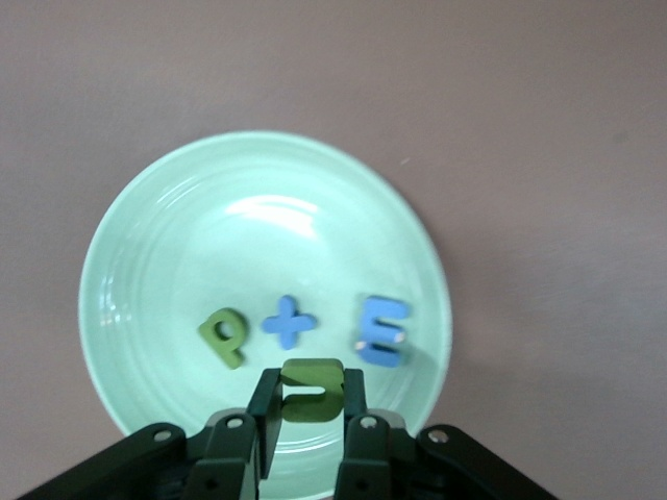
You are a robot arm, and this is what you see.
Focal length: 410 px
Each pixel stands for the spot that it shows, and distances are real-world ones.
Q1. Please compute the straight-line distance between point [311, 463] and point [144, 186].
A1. 17.8 cm.

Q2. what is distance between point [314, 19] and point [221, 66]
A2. 5.7 cm.

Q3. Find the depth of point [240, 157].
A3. 21.2 cm.

